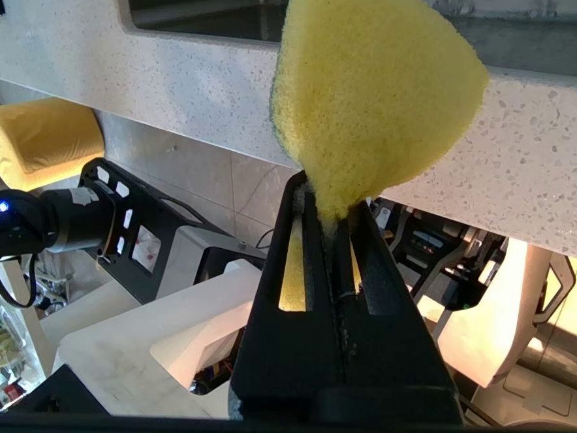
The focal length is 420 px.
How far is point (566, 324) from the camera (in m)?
1.11
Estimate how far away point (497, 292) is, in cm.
93.1
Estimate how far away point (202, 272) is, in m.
0.51
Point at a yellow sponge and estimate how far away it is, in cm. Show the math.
Pixel: (40, 134)
Edges: (31, 101), (55, 181)
Span in pixels = √((55 − 31)² + (181 − 101)²) = 84 px
Actual span ≈ 39.4 cm
Distance from the camera = focal length × actual span ÷ span in pixels = 420 × 39.4 ÷ 84 = 197.0 cm
